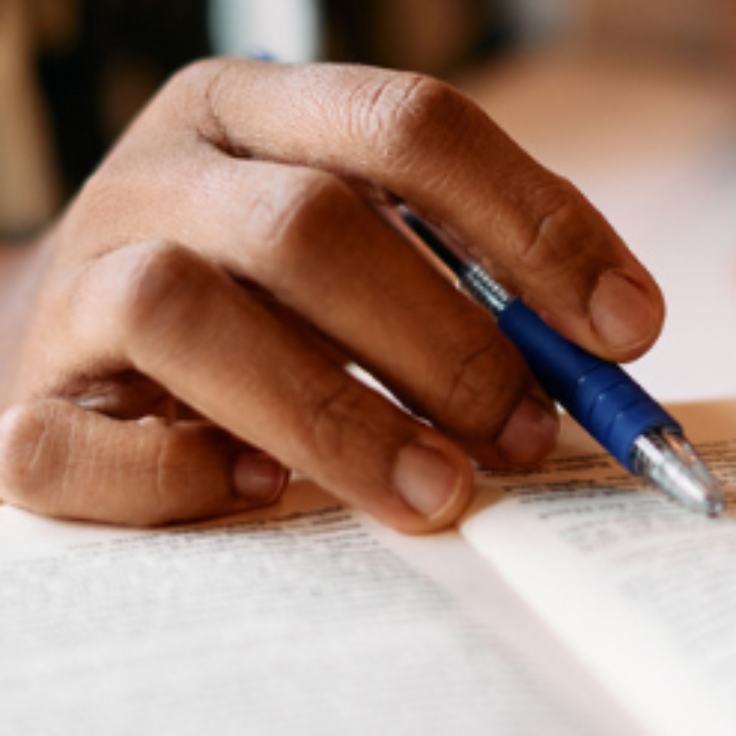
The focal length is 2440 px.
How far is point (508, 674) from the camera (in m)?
0.37
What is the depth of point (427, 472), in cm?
41.3
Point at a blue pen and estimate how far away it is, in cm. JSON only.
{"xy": [588, 385], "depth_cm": 42.5}
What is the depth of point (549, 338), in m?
0.43
